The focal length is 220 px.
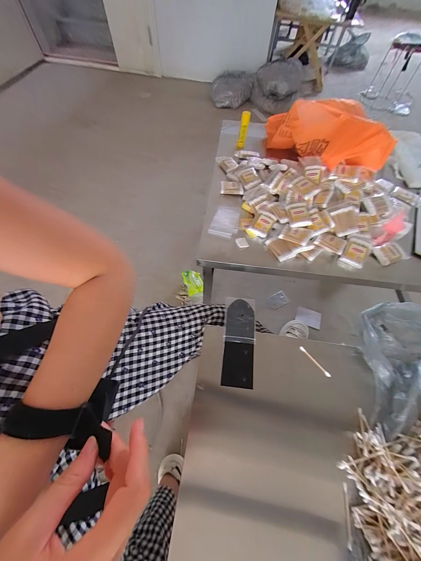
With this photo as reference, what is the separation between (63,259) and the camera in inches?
7.88

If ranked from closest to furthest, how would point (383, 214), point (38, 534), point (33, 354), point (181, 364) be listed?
1. point (38, 534)
2. point (33, 354)
3. point (181, 364)
4. point (383, 214)

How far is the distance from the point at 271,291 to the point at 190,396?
1.982ft

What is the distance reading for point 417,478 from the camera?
0.318m

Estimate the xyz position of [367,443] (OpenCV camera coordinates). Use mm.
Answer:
(258, 268, 355)

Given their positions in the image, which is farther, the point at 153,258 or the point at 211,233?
the point at 153,258

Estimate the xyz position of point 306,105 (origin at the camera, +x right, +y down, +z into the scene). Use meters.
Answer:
(0.288, -0.527, 0.650)

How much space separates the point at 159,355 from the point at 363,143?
73.3cm

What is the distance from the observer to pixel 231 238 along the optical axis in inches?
24.00

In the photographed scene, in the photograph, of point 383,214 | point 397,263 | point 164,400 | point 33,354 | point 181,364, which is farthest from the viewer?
point 164,400

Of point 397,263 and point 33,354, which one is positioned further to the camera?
point 397,263

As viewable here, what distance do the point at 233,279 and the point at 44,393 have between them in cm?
93.3

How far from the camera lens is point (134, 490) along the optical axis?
14.1cm

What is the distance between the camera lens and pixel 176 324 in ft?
1.515

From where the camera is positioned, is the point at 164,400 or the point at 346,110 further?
the point at 164,400

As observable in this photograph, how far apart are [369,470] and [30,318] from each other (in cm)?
56.8

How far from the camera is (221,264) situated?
0.577 meters

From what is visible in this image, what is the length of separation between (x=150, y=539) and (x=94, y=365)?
529 mm

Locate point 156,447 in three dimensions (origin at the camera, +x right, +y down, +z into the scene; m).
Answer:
(-0.188, 0.578, 0.750)

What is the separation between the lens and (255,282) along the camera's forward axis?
108.0 cm

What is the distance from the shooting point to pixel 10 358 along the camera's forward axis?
0.271 m

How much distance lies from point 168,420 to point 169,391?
0.100 m

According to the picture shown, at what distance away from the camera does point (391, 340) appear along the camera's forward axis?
42.1 cm
